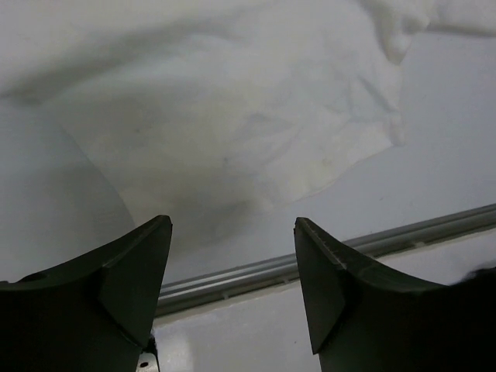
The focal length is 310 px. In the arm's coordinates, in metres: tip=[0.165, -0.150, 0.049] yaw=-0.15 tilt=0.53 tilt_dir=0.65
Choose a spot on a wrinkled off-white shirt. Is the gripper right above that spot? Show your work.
Wrinkled off-white shirt: at (219, 111)
Where the gripper would land: (208, 186)
Gap right in the picture ≈ 0.008 m
Gap up in the picture ≈ 0.045 m
Picture right, in the arm's axes = (cos(yaw), sin(yaw)) = (cos(-0.15), sin(-0.15)) = (0.989, -0.149)
Picture up, in the arm's axes = (-sin(yaw), cos(yaw)) = (0.149, 0.989)
Move = gap right × picture right + gap up × picture up = 0.008 × (0.989, -0.149) + 0.045 × (0.149, 0.989) = (0.015, 0.043) m
Goal = tip + move = (0.165, -0.150) + (0.015, 0.043) = (0.180, -0.107) m
Length of the move = √(0.015² + 0.043²) = 0.046 m
Lined up (within 0.02 m)? 0.046 ≥ 0.02, so no
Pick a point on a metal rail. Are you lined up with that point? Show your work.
Metal rail: at (183, 294)
Where the gripper would land: (208, 186)
Gap right in the picture ≈ -0.023 m
Gap up in the picture ≈ -0.091 m
Picture right, in the arm's axes = (cos(yaw), sin(yaw)) = (cos(-0.15), sin(-0.15)) = (0.989, -0.149)
Picture up, in the arm's axes = (-sin(yaw), cos(yaw)) = (0.149, 0.989)
Move = gap right × picture right + gap up × picture up = -0.023 × (0.989, -0.149) + (-0.091) × (0.149, 0.989) = (-0.036, -0.087) m
Goal = tip + move = (0.165, -0.150) + (-0.036, -0.087) = (0.129, -0.237) m
Length of the move = √((-0.036)² + (-0.087)²) = 0.094 m
Lined up (within 0.02 m)? 0.094 ≥ 0.02, so no
